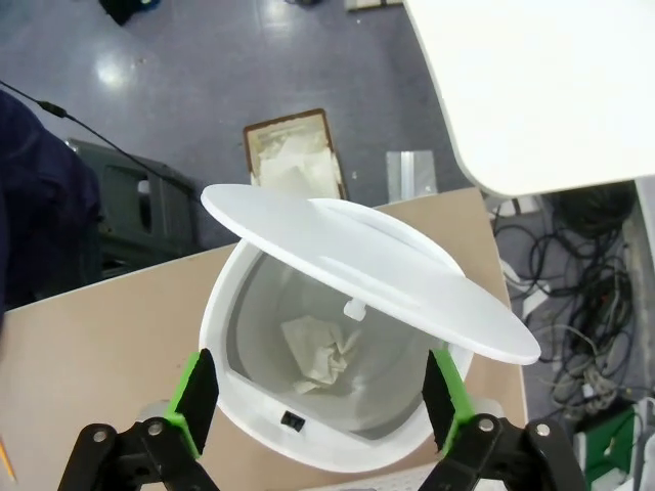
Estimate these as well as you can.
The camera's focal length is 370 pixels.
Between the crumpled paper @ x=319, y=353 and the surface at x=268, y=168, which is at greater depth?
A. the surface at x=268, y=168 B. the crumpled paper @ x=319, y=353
A
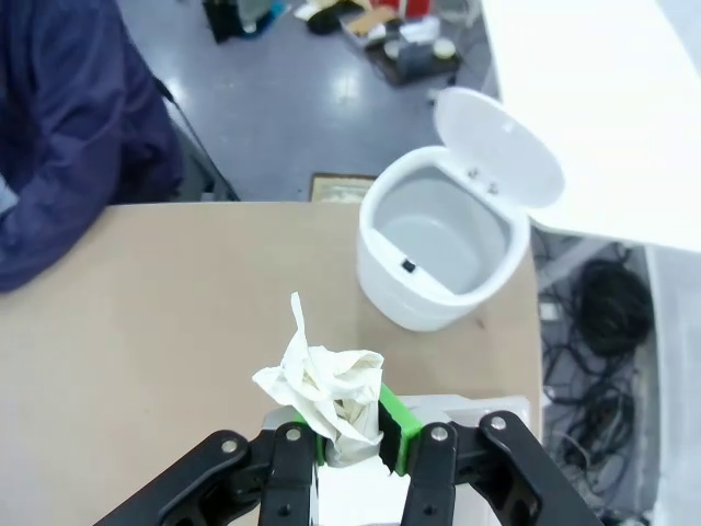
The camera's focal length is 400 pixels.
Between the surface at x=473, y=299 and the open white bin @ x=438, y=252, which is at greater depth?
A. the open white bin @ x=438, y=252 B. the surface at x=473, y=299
A
